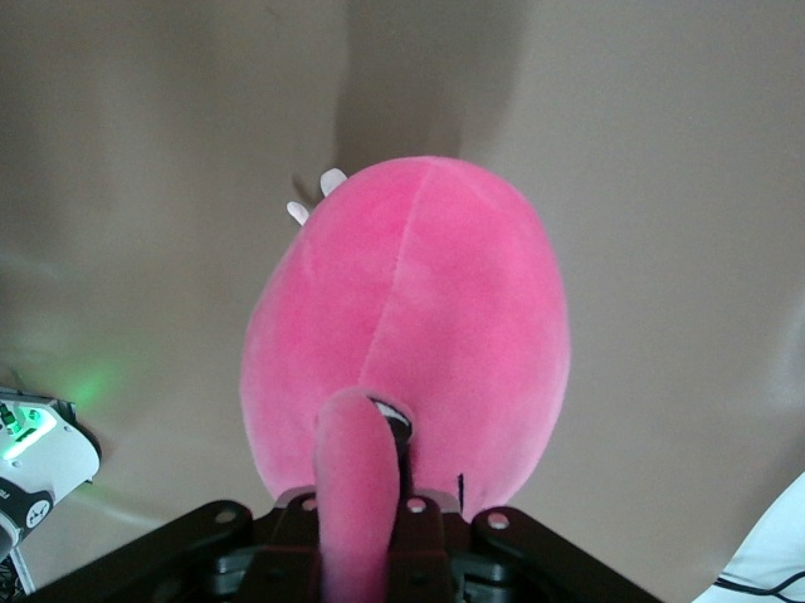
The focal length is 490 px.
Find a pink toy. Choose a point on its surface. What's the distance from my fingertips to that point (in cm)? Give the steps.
Where the fingertips would meet: pixel (375, 491), depth ≈ 16.4 cm
Pink toy: pixel (415, 295), depth ≈ 17.2 cm
Forward = object depth - fingertip depth = 17.2 - 16.4 = 0.8 cm
Right of the fingertips ≈ 1.4 cm
Down from the fingertips ≈ -6.6 cm
Total distance = √(forward² + right² + down²) = √(0.8² + 1.4² + (-6.6)²) = 6.8 cm
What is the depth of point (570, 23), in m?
0.40
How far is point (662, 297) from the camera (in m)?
0.50
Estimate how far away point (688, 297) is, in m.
0.50
